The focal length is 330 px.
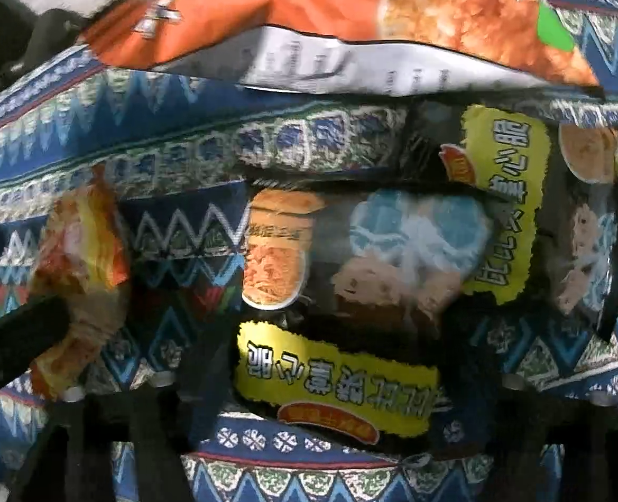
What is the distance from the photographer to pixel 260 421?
12.9cm

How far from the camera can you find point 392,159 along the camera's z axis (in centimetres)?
12.1

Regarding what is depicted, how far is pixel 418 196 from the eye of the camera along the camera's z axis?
0.082 meters

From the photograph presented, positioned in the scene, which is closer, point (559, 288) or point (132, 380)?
point (559, 288)

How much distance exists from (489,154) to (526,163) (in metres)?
0.013

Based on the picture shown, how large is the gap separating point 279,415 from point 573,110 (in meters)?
0.172

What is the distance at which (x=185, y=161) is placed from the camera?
0.137m

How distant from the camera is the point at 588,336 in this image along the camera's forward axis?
100 millimetres

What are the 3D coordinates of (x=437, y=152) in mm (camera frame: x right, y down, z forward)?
(40, -31, 93)

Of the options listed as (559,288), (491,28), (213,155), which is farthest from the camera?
(213,155)

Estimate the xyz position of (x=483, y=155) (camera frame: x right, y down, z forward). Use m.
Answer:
(0.053, -0.029, 0.087)

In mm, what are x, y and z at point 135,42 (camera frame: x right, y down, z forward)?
(-52, -59, 70)

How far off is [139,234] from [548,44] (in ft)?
0.574

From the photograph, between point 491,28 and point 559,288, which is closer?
point 491,28

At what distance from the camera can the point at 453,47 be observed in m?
0.072

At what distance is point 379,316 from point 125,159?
0.465 ft

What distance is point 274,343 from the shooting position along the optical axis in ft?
0.301

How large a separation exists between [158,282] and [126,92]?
0.331 feet

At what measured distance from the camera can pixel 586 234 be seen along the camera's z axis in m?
0.079

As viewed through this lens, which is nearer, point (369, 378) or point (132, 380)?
point (369, 378)

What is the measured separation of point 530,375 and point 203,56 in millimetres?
172

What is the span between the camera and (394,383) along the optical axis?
83 millimetres

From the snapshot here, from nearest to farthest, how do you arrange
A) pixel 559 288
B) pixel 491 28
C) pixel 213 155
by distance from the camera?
pixel 491 28
pixel 559 288
pixel 213 155
